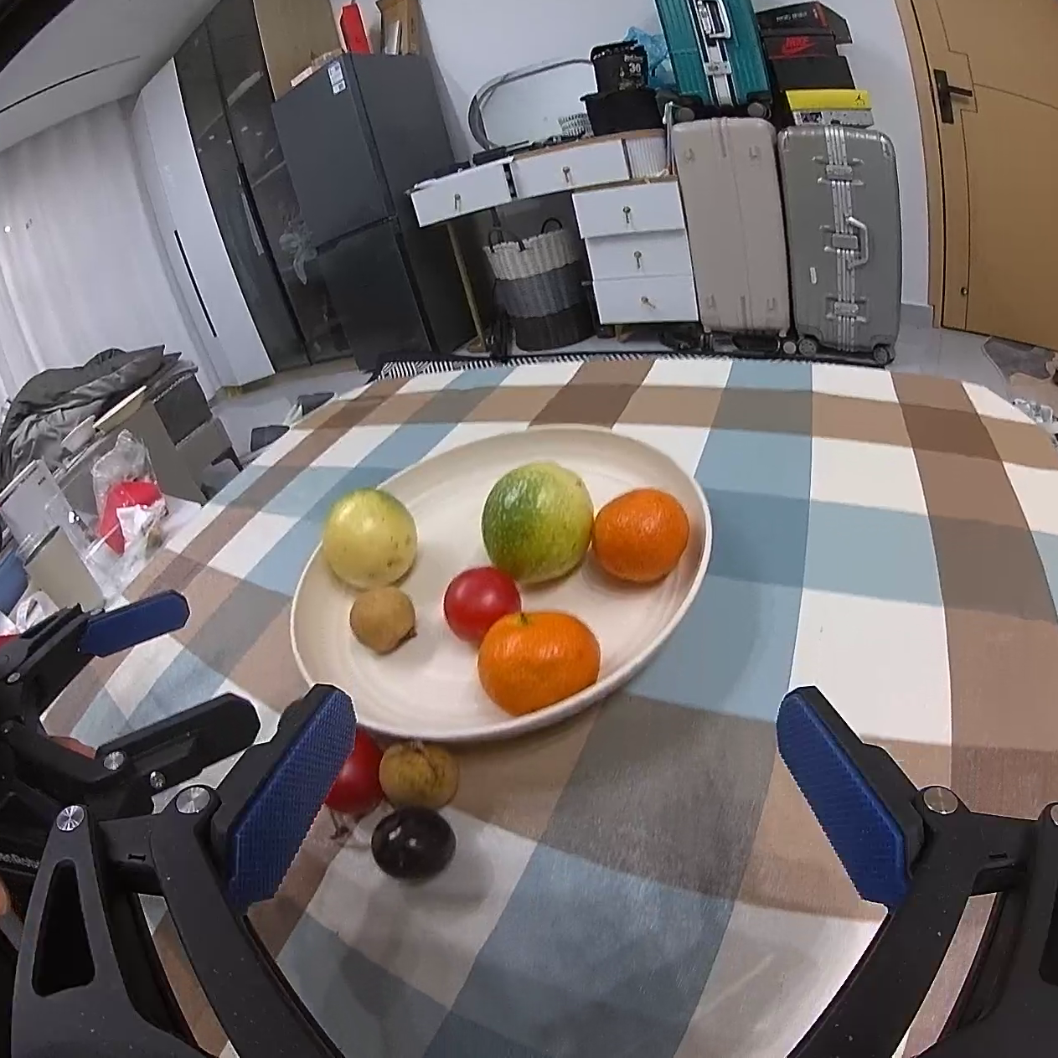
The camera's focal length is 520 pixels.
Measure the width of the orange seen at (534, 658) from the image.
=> 4.1cm
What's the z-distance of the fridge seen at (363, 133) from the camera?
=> 133.1cm
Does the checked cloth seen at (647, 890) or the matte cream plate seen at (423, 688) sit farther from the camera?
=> the matte cream plate
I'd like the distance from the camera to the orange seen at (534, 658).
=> 15.7cm
